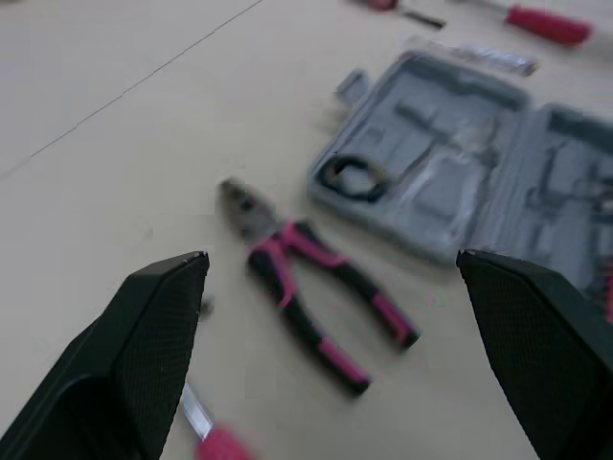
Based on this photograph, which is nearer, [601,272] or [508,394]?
[508,394]

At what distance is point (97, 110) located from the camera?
0.327 m

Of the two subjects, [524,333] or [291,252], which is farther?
[291,252]

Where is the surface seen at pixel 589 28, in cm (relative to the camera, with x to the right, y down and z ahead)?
(30.6, -21.8, 39.3)

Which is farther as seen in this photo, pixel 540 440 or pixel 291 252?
pixel 291 252

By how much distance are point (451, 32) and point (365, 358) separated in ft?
1.314

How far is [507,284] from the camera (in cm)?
7.8

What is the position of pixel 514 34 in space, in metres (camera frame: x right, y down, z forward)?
(0.246, -0.230, 0.428)

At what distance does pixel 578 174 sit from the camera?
27.3 cm

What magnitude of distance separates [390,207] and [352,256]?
1.68 inches

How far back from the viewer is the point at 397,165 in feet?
0.899

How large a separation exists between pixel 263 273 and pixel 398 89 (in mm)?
215

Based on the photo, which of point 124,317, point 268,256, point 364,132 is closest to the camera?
point 124,317

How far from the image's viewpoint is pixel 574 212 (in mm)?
254

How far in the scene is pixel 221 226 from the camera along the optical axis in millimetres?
253

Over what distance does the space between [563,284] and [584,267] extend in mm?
207

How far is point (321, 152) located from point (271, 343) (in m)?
0.148

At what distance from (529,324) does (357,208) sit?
17.9 cm

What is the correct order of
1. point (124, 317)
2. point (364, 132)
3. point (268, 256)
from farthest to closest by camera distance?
1. point (364, 132)
2. point (268, 256)
3. point (124, 317)

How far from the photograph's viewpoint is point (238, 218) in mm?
241

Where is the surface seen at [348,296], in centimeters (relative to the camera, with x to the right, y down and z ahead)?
(2.6, 3.8, 22.0)

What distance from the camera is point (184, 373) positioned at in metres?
0.083

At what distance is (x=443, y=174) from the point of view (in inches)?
10.68
